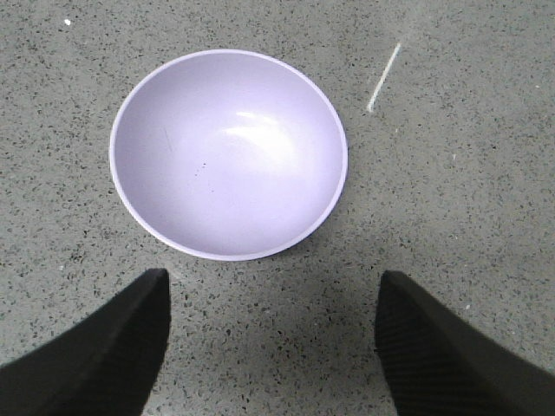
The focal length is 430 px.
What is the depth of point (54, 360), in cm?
7.3
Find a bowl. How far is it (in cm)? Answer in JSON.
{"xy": [228, 143], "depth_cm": 29.5}
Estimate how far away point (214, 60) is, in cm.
26.9
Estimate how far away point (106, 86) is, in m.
0.32
